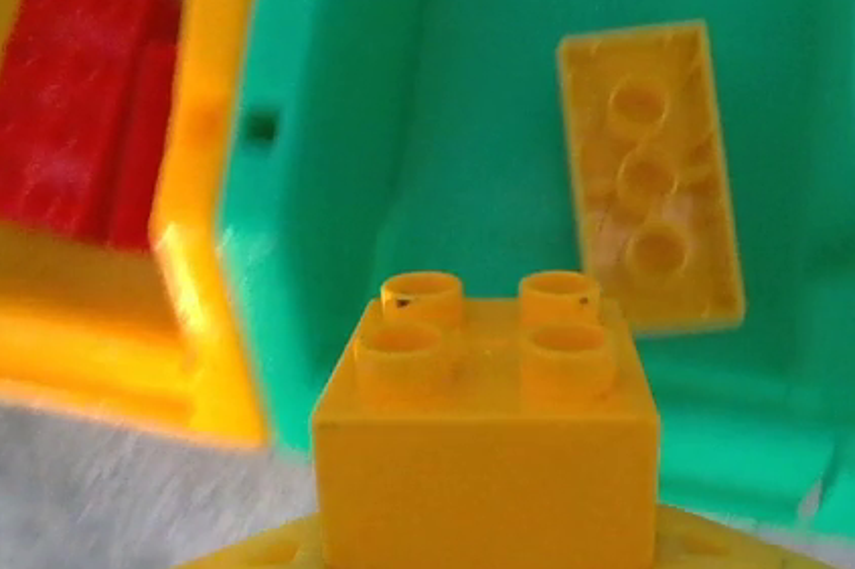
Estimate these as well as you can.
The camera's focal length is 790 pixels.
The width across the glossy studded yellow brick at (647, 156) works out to 32 mm.
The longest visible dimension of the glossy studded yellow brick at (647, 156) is 65 mm.
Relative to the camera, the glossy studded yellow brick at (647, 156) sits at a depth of 169 mm.
